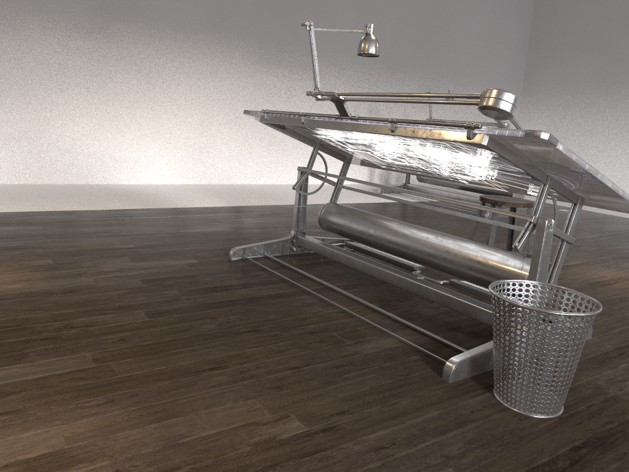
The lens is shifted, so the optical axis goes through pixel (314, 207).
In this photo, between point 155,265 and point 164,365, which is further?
point 155,265

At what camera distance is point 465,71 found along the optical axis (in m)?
9.11

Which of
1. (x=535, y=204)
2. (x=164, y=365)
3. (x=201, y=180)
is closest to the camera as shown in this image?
(x=164, y=365)

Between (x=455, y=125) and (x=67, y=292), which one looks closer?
(x=455, y=125)

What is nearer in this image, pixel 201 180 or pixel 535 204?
pixel 535 204

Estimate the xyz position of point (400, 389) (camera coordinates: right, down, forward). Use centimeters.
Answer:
(29, 62, 186)

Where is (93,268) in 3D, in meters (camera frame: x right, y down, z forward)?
(-1.19, 0.33, 2.93)

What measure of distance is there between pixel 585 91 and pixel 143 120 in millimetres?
7185

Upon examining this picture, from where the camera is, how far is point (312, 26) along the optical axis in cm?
250

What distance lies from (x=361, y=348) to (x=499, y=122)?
102cm

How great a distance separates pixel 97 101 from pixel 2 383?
4.69 metres

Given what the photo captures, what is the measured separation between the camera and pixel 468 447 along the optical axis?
1558 millimetres

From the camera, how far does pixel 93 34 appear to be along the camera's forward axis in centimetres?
571

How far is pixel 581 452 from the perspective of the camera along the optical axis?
62.2 inches

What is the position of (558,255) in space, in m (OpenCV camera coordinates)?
(1.06, 0.21, 2.37)

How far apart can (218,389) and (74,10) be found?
5083 mm

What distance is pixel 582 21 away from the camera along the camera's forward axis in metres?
9.13

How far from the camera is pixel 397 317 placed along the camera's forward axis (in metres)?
2.52

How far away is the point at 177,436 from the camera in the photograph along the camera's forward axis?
1.49 meters

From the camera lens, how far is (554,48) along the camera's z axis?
375 inches

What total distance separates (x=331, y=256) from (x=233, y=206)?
219 centimetres

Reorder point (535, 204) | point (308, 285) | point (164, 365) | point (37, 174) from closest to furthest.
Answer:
point (164, 365) → point (535, 204) → point (308, 285) → point (37, 174)

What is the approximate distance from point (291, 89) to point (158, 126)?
6.17 ft
